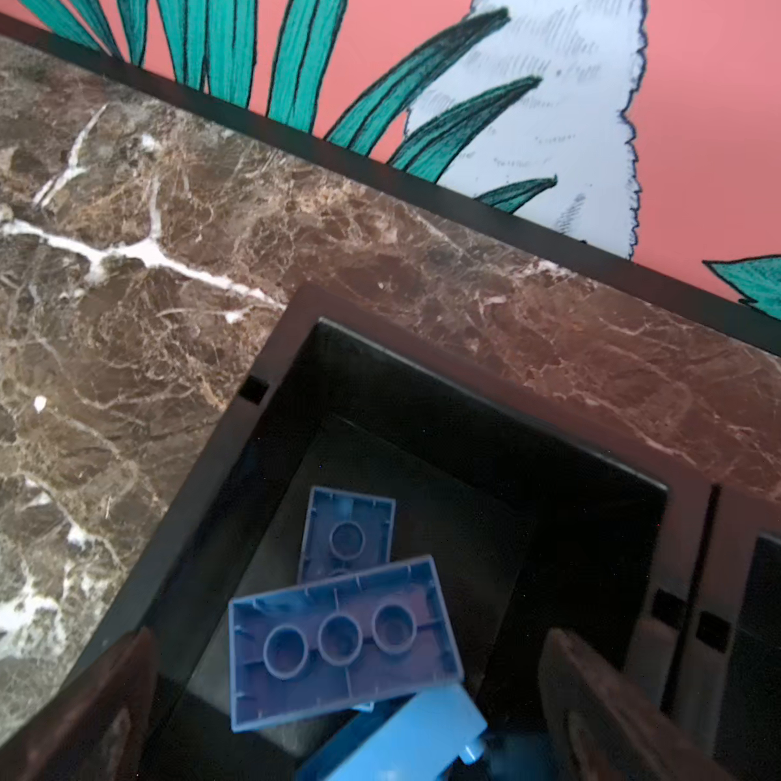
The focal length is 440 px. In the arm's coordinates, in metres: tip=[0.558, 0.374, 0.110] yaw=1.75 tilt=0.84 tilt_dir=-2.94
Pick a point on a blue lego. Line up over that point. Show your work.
Blue lego: at (346, 641)
Going straight down, the gripper lands at: (342, 636)
Error right in the image ≈ 0.002 m
Error up in the image ≈ -0.001 m
Image right, in the arm's axes = (cos(yaw), sin(yaw)) = (cos(1.75), sin(1.75)) = (-0.178, 0.984)
Image up, in the arm's axes = (-sin(yaw), cos(yaw)) = (-0.984, -0.178)
Move = error right × image right + error up × image up = 0.002 × (-0.178, 0.984) + (-0.001) × (-0.984, -0.178) = (0.001, 0.002) m
Goal = tip + move = (0.558, 0.374) + (0.001, 0.002) = (0.559, 0.376) m
Length of the move = √(0.001² + 0.002²) = 0.002 m
Already lined up (within 0.02 m)? 0.002 < 0.02, so yes
